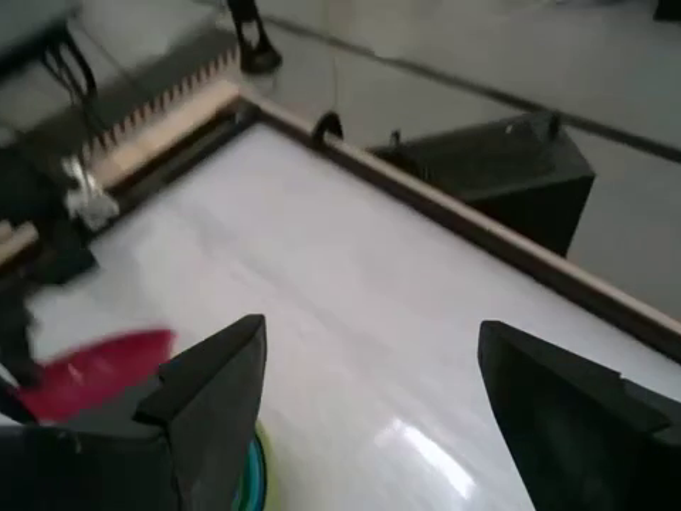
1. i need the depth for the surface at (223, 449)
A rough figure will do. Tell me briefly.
About 0.08 m from the camera.
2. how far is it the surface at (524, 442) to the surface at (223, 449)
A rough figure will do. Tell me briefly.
Roughly 0.06 m.
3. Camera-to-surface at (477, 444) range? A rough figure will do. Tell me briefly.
About 0.43 m from the camera.
